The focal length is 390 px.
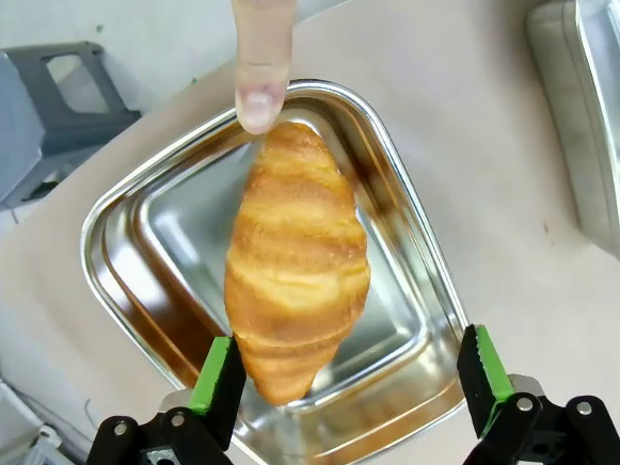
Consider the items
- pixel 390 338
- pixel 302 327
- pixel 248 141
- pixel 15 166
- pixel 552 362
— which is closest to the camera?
pixel 302 327

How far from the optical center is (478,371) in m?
0.107

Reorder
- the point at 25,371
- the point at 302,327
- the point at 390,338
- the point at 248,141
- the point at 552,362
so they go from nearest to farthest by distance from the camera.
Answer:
1. the point at 302,327
2. the point at 248,141
3. the point at 390,338
4. the point at 552,362
5. the point at 25,371

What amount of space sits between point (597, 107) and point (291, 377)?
19.5cm

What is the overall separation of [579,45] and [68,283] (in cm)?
29.3

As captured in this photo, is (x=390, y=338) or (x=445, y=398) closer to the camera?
(x=445, y=398)

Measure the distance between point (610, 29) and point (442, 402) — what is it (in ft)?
0.883

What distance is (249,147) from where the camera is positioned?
7.09 inches

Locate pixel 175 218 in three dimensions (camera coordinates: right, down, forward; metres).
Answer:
(-0.068, -0.007, 0.187)

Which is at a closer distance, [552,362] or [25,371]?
[552,362]

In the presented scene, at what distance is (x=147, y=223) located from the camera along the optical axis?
18.2cm

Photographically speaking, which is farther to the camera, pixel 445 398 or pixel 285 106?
pixel 445 398

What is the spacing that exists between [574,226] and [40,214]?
33.5 centimetres

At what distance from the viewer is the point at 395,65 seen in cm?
17.7

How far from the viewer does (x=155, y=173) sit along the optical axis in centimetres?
13.3

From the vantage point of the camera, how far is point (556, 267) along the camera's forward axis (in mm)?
234

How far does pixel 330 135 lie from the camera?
0.182m

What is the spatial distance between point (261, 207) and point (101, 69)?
1.051 meters

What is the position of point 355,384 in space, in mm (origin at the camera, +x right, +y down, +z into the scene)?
(29, 97, 233)

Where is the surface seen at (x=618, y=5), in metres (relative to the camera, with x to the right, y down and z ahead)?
(0.210, -0.158, 0.169)

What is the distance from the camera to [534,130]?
0.650ft

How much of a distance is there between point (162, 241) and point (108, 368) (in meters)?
0.101

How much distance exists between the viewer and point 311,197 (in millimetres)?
149
